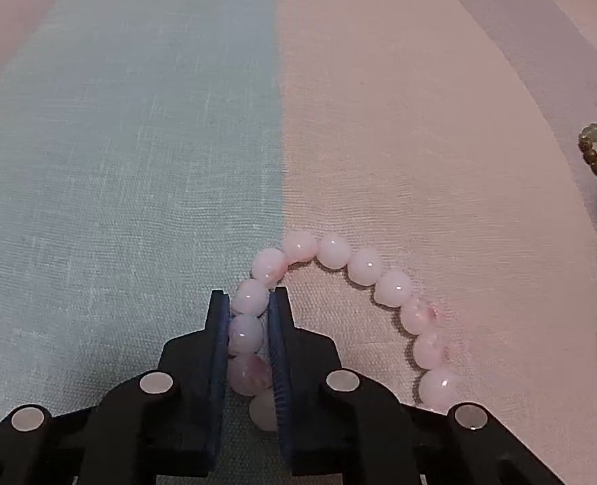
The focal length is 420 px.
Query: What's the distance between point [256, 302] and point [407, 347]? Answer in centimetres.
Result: 5
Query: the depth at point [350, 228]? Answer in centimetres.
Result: 14
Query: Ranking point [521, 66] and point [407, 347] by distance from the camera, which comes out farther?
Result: point [521, 66]
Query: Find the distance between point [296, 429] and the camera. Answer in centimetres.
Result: 7
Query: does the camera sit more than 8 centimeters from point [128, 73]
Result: yes
